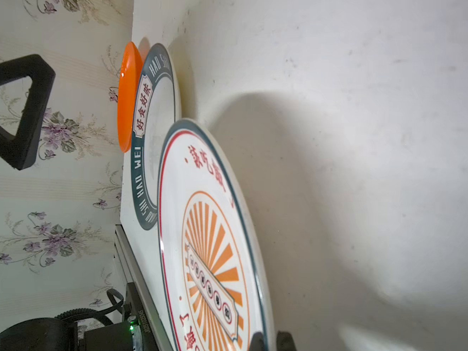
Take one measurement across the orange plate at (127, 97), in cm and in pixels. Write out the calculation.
Actual size: about 15.0 cm
Edge pixels: (119, 146), (135, 45)
Size in pixels = sqrt((135 - 119)^2 + (146 - 45)^2) = 102 px
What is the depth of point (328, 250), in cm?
9.6
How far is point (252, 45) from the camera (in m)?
0.14
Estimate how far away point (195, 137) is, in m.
0.12
